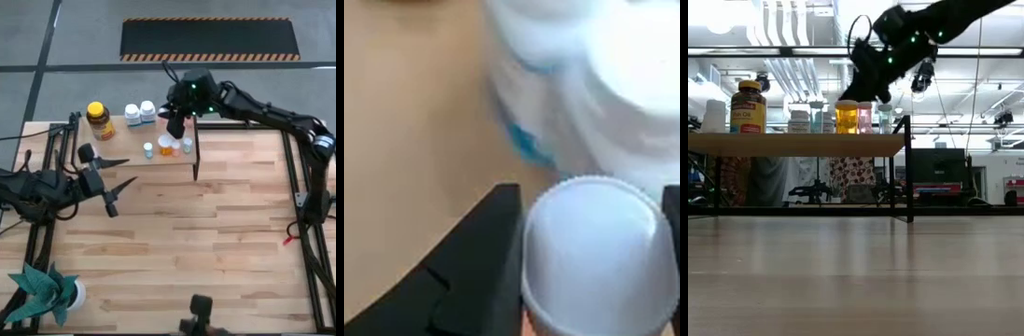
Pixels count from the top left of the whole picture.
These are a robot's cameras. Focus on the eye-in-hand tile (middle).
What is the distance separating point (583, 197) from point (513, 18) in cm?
10.0

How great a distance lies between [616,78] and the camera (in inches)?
5.93

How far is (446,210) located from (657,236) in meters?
0.136

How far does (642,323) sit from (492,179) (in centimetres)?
14.1

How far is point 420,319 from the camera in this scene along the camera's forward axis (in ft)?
0.214

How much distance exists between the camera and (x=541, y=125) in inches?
8.47

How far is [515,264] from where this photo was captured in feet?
0.274

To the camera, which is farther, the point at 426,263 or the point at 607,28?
the point at 607,28

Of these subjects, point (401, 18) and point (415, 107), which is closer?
point (415, 107)

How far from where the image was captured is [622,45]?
0.516 feet

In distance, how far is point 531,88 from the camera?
202 millimetres

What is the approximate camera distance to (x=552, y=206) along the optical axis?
0.332 ft

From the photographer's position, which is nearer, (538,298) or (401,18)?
(538,298)

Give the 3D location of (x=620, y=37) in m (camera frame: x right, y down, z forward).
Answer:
(0.028, -0.033, 0.159)

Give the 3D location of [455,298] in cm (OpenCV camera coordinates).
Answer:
(-0.6, 1.4, 7.0)

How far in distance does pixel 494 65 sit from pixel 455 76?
47 millimetres

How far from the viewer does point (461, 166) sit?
0.773ft
